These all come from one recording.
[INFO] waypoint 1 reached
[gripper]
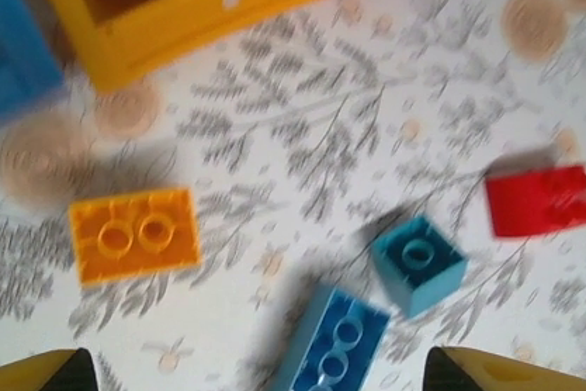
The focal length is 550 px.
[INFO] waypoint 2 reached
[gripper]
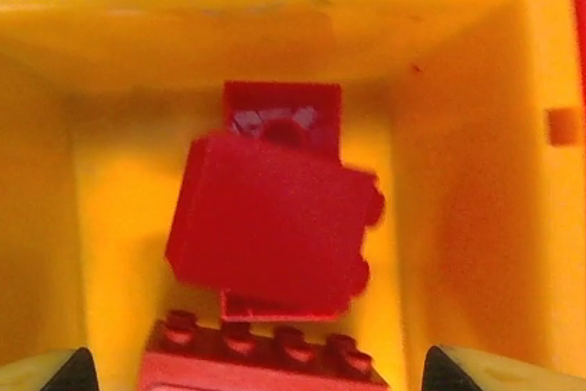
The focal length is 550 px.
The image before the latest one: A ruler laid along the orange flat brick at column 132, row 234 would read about 4.8 cm.
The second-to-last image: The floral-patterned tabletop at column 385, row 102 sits 27.4 cm from the camera.
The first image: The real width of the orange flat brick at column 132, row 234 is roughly 3.2 cm.
